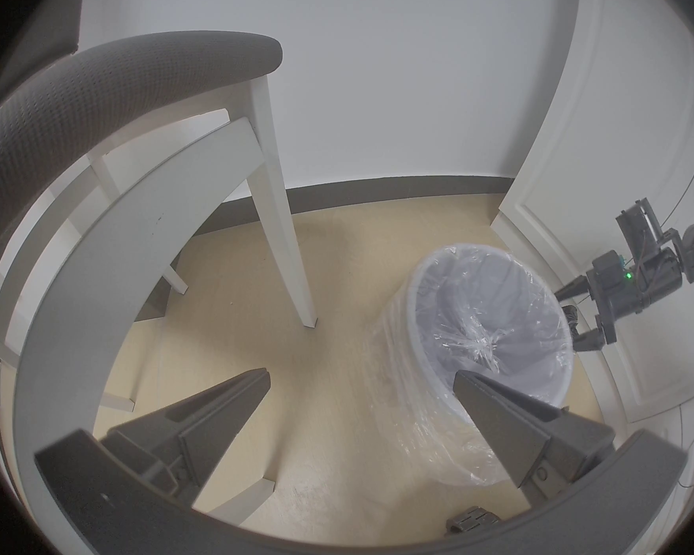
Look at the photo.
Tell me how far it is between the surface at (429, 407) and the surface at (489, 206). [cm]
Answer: 88.4 cm
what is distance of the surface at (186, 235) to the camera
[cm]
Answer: 9.0 cm
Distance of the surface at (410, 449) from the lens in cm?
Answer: 29.3 cm
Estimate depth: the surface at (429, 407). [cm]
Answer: 15.9 cm
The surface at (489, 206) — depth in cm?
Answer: 72.1 cm
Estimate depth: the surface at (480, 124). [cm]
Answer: 50.0 cm
